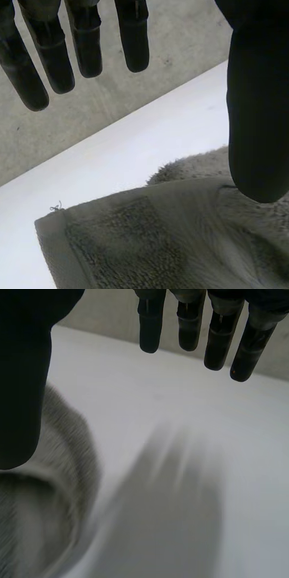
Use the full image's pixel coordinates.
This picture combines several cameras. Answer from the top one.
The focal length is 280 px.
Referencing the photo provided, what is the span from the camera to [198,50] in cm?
80.4

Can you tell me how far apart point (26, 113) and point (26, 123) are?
23mm

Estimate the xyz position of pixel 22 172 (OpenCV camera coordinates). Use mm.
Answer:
(-291, 67, 665)

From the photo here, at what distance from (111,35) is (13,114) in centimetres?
29.7

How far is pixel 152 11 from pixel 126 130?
1.040 ft

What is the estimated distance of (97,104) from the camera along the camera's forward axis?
0.712m

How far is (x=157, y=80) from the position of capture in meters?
0.769

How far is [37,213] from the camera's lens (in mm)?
502

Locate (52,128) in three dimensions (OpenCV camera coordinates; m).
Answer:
(-0.221, -0.038, 0.677)

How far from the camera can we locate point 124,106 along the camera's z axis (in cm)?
74.3

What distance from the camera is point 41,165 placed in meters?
0.667

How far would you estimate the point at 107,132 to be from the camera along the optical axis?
69.7 cm

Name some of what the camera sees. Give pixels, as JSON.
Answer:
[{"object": "towel", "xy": [142, 263]}]

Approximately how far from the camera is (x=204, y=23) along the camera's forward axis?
794 mm

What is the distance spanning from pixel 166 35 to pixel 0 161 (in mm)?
522
